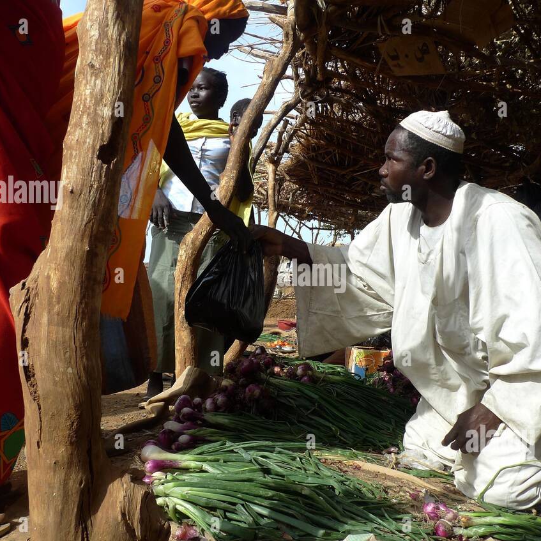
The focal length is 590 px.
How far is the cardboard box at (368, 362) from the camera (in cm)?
522.3
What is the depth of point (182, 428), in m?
3.027
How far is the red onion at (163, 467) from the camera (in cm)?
259.6
